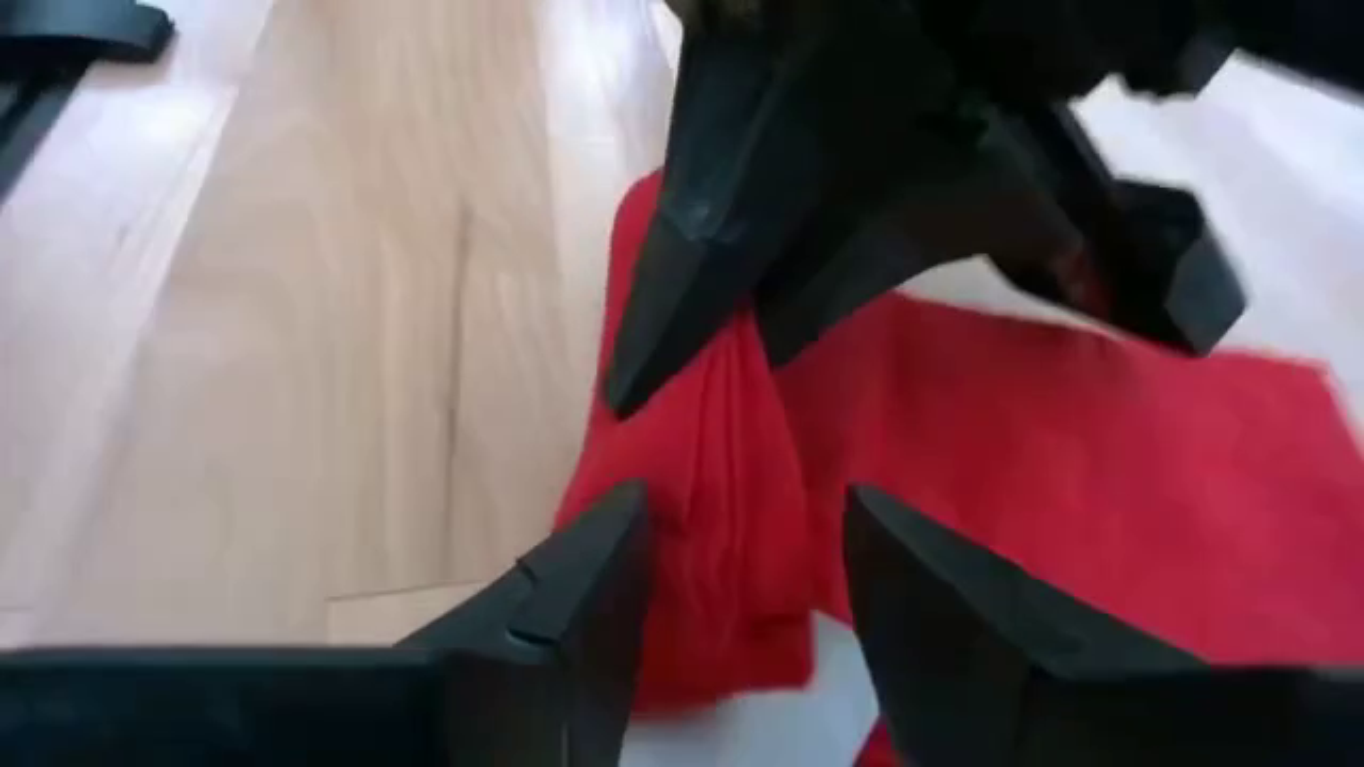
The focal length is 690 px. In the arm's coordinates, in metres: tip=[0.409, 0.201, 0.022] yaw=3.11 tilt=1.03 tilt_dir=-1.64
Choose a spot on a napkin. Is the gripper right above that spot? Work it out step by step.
Napkin: at (725, 523)
Where the gripper would land: (745, 520)
Gap right in the picture: about -0.003 m
Gap up in the picture: about -0.001 m
Picture right, in the arm's axes = (cos(yaw), sin(yaw)) = (cos(3.11), sin(3.11)) = (-1.000, 0.032)
Picture up, in the arm's axes = (-sin(yaw), cos(yaw)) = (-0.032, -1.000)
Move = gap right * picture right + gap up * picture up = -0.003 * (-1.000, 0.032) + (-0.001) * (-0.032, -1.000) = (0.003, 0.001) m
Goal = tip + move = (0.409, 0.201) + (0.003, 0.001) = (0.412, 0.202) m
Distance to move = sqrt(0.003^2 + 0.001^2) = 0.003 m
Lined up (within 0.02 m)? 0.003 < 0.02, so yes
